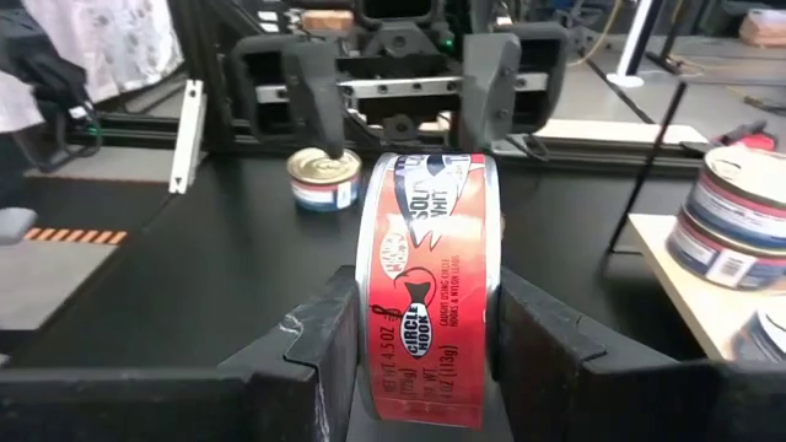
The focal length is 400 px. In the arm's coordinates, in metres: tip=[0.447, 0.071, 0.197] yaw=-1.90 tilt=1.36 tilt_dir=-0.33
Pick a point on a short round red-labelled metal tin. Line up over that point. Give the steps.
Short round red-labelled metal tin: at (426, 274)
Spot straight below the gripper: (430, 286)
Error right in the image ≈ -0.002 m
Error up in the image ≈ -0.011 m, after correcting for the viewing angle (in raw pixels, the point is above the landing spot)
Image right, in the arm's axes = (cos(yaw), sin(yaw)) = (cos(-1.90), sin(-1.90)) = (-0.323, -0.946)
Image up, in the arm's axes = (-sin(yaw), cos(yaw)) = (0.946, -0.323)
Move = error right * image right + error up * image up = -0.002 * (-0.323, -0.946) + (-0.011) * (0.946, -0.323) = (-0.010, 0.005) m
Target = tip + move = (0.447, 0.071) + (-0.010, 0.005) = (0.437, 0.076) m
Length of the move = sqrt((-0.010)^2 + 0.005^2) = 0.011 m
Already lined up (within 0.02 m)? 0.011 < 0.02, so yes
